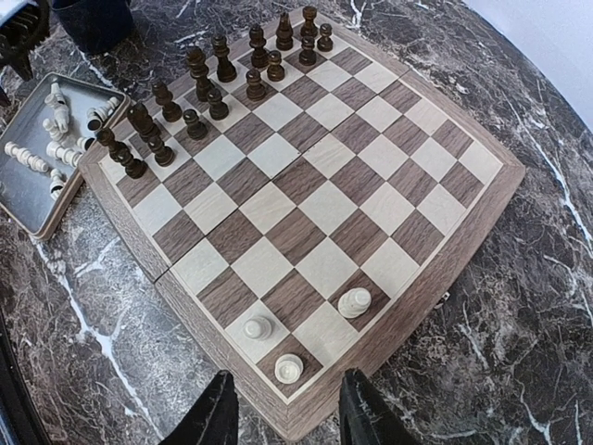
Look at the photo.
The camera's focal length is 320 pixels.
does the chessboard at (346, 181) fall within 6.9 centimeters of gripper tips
No.
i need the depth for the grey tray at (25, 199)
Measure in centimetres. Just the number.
25.4
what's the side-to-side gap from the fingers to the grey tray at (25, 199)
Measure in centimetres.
left 27.7
